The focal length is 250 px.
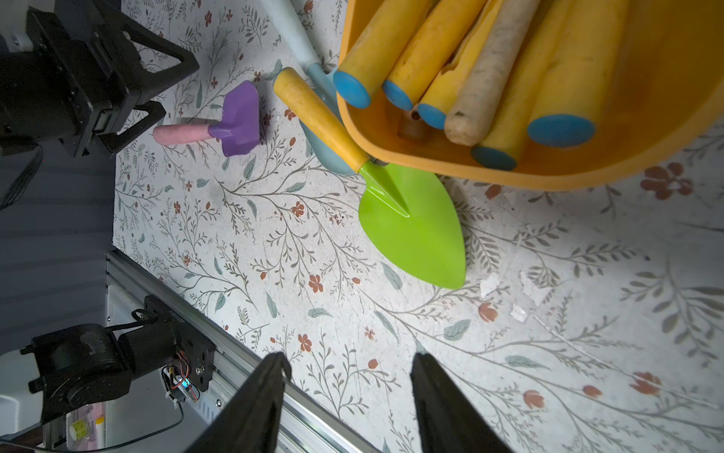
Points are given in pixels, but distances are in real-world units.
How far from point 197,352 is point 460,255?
0.39 meters

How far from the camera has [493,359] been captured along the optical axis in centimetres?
18.2

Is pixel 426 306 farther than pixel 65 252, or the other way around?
pixel 65 252

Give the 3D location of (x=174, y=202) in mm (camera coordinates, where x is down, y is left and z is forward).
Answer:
(-29, 279, 403)

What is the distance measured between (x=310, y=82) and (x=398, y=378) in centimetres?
27.3

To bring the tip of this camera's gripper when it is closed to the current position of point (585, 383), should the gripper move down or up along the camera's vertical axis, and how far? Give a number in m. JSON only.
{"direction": "down", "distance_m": 0.042}

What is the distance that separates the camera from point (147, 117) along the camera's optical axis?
0.948 feet

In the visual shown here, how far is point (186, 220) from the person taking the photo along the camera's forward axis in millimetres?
386

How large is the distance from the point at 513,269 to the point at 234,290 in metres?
0.31

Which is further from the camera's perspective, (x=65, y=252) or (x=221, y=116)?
(x=65, y=252)

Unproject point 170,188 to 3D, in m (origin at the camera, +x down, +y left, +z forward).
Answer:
(-0.050, 0.289, 0.408)

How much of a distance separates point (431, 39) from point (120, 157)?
0.61 m

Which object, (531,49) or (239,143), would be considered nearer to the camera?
(531,49)

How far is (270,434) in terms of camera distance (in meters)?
0.08

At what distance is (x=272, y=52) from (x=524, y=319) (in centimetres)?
33.1

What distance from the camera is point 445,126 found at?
14.2cm

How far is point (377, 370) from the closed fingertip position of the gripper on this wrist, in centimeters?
15.6

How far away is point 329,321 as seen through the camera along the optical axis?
0.26 metres

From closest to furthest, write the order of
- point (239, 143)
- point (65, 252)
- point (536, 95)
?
point (536, 95) → point (239, 143) → point (65, 252)

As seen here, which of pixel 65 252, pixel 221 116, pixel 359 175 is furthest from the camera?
pixel 65 252

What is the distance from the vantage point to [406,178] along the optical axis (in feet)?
0.68

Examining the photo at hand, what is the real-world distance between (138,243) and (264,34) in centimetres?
42.2

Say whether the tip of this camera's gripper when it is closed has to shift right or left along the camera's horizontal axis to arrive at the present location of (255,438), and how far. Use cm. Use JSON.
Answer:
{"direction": "left", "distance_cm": 2.7}

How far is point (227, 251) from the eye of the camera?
33.7cm

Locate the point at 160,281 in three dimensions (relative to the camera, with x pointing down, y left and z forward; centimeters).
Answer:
(9.6, 33.0, 44.1)

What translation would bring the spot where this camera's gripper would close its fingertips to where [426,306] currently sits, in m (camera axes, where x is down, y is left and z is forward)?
(0.013, -0.061, 0.111)

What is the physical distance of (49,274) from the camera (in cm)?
49.1
